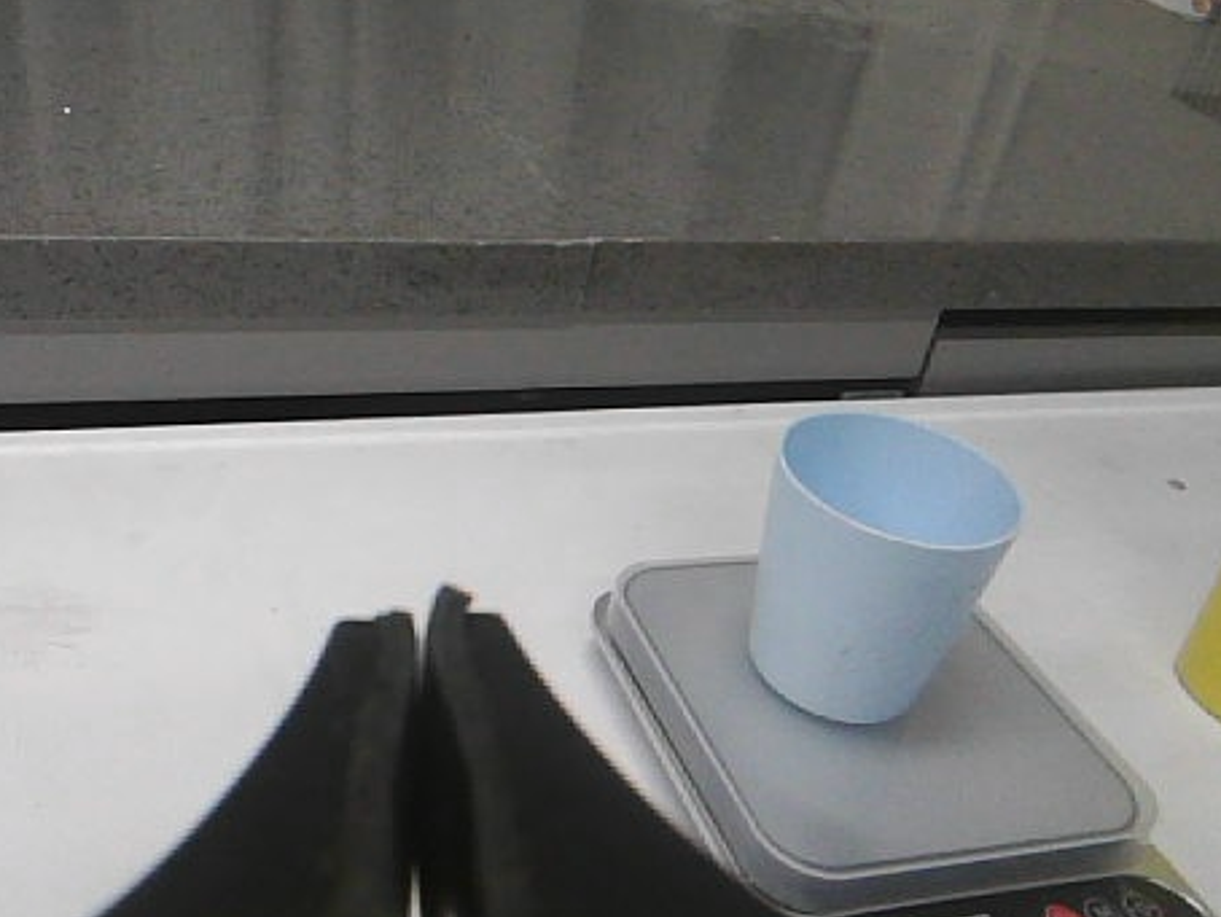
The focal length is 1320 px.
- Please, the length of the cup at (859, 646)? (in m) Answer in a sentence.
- Measured along its longest side, the cup at (859, 646) is about 0.102 m.
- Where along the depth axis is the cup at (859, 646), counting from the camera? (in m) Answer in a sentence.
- The cup at (859, 646) lies at roughly 0.414 m from the camera.
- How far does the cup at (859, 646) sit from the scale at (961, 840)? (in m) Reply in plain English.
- Straight-line distance, the scale at (961, 840) to the cup at (859, 646): 0.063 m.
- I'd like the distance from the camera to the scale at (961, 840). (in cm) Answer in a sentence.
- From the viewpoint of this photo, the scale at (961, 840) is 40.2 cm away.
